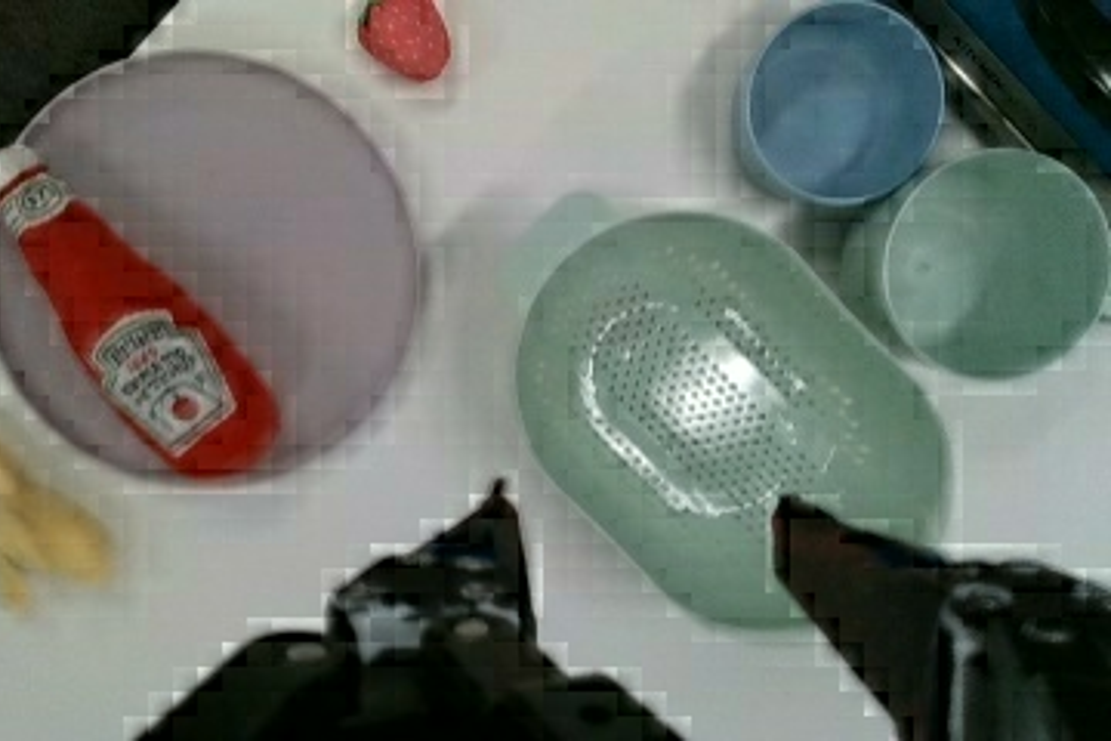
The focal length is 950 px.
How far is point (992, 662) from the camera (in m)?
0.115
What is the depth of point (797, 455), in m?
0.533
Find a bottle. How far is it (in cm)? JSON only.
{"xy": [177, 412], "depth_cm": 51.4}
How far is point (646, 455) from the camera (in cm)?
54.0
